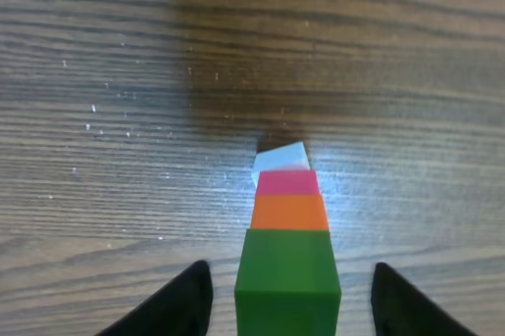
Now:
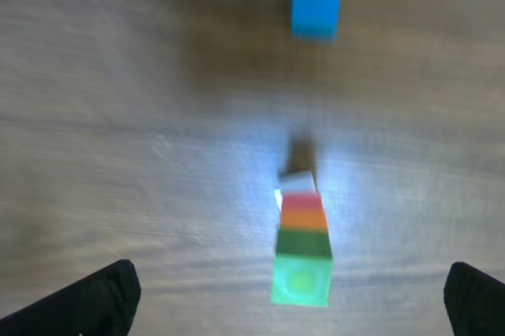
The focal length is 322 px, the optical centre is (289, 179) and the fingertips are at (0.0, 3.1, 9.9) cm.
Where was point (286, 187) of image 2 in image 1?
[268, 167]
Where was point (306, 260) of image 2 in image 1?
[296, 295]
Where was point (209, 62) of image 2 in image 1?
out of view
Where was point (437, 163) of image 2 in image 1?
[473, 120]
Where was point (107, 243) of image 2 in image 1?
[41, 249]
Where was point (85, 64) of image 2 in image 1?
out of view
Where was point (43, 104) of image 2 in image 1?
out of view
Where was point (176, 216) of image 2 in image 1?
[128, 212]
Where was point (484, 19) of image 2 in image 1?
out of view
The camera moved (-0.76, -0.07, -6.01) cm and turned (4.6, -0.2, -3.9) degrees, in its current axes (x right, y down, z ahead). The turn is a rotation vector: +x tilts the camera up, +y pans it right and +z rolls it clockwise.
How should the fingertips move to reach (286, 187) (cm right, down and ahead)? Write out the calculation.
In image 1: (268, 167)
Lens distortion: small
Without the rotation = (268, 167) rotated by (-4.6, 0.2, 3.9) degrees = (269, 191)
Parallax in x = 269 - 286 = -17 px
Pixels from centre = 269 - 289 = -20 px
Depth = (focal length * move right - pixels from centre * move ahead) / parallax = (322 * (-0.76) - (-20) * (-6.01)) / (-17) = (-244.72 - 120.2) / (-17) = -364.92 / (-17) = 21.5 cm
Right of the camera = (x - centre x) * depth / focal length = (286 - 289) * 21.5 / 322 = -0.2 cm
Down from the camera = (y - centre y) * depth / focal length = (187 - 179) * 21.5 / 322 = 0.5 cm
From the fingertips = (right, down, depth) - fingertips = (-0.2, 0.5, 21.5) - (0.0, 3.1, 9.9) = (-0.2, -2.6, 11.6) cm
Would the fingertips close on that exact spot? no
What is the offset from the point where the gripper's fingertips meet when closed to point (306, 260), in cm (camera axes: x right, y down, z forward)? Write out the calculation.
In image 1: (296, 295)
Lens distortion: small
Without the rotation = (296, 295) rotated by (-4.6, 0.2, 3.9) degrees = (288, 325)
Parallax in y = 325 - 260 = 65 px
Pixels from centre = 325 - 179 = 146 px
Depth = (focal length * move down - pixels from centre * move ahead) / parallax = (322 * (-0.07) - 146 * (-6.01)) / 65 = (-22.54 - (-877.46)) / 65 = 854.92 / 65 = 13.2 cm
Right of the camera = (x - centre x) * depth / focal length = (306 - 289) * 13.2 / 322 = 0.7 cm
Down from the camera = (y - centre y) * depth / focal length = (260 - 179) * 13.2 / 322 = 3.3 cm
From the fingertips = (right, down, depth) - fingertips = (0.7, 3.3, 13.2) - (0.0, 3.1, 9.9) = (0.7, 0.2, 3.3) cm
Would the fingertips close on that exact spot? no
